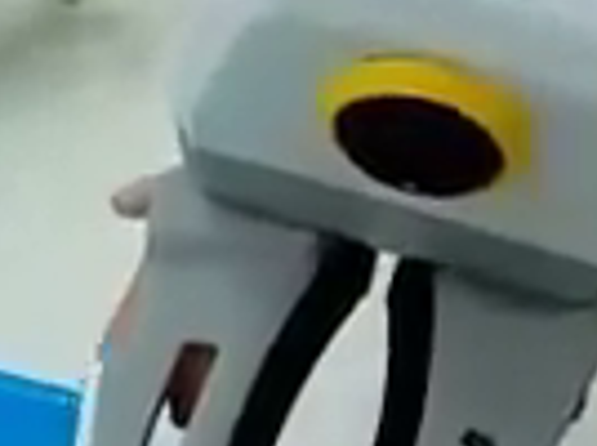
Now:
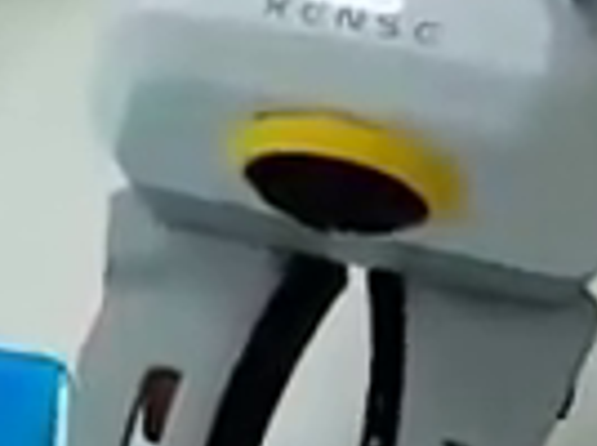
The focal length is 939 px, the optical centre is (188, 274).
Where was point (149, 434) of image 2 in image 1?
moved
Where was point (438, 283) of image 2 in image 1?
moved
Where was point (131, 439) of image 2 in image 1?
moved
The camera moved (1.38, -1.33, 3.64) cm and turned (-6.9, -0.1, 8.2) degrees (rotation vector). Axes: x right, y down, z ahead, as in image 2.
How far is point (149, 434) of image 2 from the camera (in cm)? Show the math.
In image 1: it moved, so can't triangulate
Estimated depth ≈ 15.7 cm
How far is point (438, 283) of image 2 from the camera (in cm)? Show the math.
In image 1: it moved, so can't triangulate
Estimated depth ≈ 14.8 cm
